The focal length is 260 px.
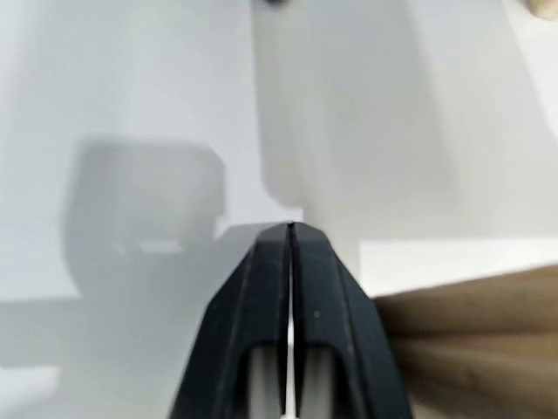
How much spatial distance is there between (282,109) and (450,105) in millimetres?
88

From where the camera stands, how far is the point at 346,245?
0.104m

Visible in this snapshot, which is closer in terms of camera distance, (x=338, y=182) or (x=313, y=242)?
(x=313, y=242)

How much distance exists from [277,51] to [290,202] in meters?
0.071

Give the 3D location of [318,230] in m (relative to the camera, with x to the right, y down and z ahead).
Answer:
(0.013, 0.003, 0.095)

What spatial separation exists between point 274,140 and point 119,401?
3.96 inches

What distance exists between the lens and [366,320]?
63 millimetres

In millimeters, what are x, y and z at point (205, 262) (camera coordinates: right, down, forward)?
(-27, 14, 91)

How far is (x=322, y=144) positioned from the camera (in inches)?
4.44

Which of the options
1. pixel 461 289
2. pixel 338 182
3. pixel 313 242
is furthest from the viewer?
pixel 338 182

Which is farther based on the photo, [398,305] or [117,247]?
[117,247]

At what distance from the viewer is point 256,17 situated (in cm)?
12.2

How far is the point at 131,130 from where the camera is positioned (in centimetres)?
9.7

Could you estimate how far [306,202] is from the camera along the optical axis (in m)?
0.105

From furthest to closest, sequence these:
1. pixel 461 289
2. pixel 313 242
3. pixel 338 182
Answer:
1. pixel 338 182
2. pixel 313 242
3. pixel 461 289

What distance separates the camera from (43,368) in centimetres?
7.4

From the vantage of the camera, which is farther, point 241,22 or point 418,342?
point 241,22

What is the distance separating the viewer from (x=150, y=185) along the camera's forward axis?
9.4 cm

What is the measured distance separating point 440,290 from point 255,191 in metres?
0.068

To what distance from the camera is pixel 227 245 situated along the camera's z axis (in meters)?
0.094

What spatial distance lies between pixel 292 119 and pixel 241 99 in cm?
2.3

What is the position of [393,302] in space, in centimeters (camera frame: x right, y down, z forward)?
(2.8, 2.0, 6.7)

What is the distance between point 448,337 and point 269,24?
140 mm
